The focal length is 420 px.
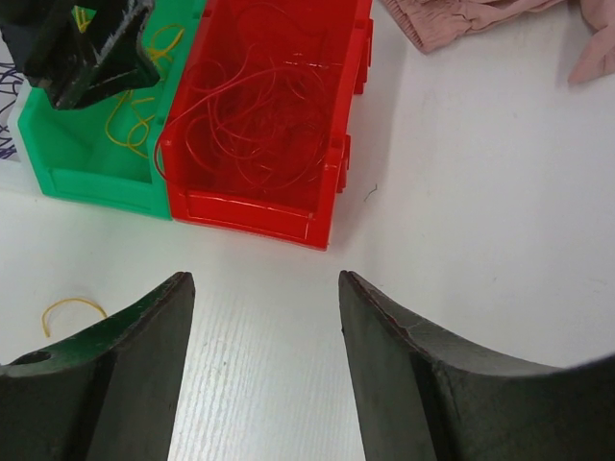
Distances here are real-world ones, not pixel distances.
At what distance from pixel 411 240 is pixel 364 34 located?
14.7cm

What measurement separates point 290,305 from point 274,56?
0.21m

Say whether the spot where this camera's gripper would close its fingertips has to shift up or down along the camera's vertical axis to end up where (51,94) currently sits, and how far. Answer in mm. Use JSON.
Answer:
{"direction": "up", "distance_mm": 99}

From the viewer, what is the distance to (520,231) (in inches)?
12.10

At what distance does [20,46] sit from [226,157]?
15.6cm

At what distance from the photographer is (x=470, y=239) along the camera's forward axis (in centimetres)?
30.9

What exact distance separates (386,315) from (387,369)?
0.57 inches

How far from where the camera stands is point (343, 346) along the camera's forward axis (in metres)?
0.30

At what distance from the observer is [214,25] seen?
296 mm

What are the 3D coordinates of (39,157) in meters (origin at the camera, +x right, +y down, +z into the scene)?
(-0.208, -0.057, 0.303)

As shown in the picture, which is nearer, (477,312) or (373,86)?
(477,312)

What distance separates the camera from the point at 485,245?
307 mm

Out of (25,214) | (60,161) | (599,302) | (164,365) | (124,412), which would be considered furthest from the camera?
(25,214)

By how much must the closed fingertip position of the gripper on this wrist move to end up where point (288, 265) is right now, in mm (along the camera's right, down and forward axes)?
(1, 9, 169)

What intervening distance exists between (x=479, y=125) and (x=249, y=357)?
249mm

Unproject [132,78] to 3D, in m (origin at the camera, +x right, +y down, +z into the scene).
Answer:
(-0.120, -0.104, 0.272)

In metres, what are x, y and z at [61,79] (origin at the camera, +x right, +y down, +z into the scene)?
(-0.141, -0.087, 0.225)

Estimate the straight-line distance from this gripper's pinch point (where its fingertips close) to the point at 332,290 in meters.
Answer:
0.17

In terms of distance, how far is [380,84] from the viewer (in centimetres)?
35.3

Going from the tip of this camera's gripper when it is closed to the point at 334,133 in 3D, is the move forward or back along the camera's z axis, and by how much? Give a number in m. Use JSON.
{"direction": "forward", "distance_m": 0.111}

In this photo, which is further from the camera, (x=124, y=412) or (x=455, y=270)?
(x=455, y=270)

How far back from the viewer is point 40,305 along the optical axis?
13.00 inches

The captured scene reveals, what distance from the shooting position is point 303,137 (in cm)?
34.4

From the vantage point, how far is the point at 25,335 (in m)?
0.32

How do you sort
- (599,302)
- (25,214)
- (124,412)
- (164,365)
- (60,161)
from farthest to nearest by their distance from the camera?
(25,214), (60,161), (599,302), (164,365), (124,412)

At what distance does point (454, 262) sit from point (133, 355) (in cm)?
26.5

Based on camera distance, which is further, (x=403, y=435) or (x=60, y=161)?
(x=60, y=161)
